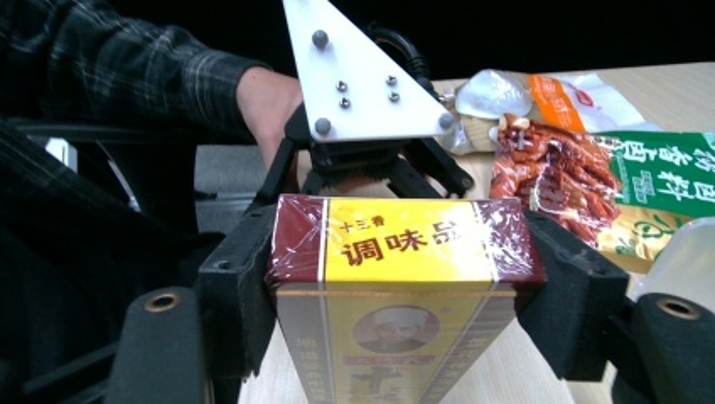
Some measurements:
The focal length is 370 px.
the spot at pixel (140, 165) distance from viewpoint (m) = 0.402
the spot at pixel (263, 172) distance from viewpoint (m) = 1.416
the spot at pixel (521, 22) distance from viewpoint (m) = 0.785
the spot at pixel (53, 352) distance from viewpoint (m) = 0.239
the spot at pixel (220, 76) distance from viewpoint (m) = 0.269
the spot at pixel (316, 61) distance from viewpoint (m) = 0.151
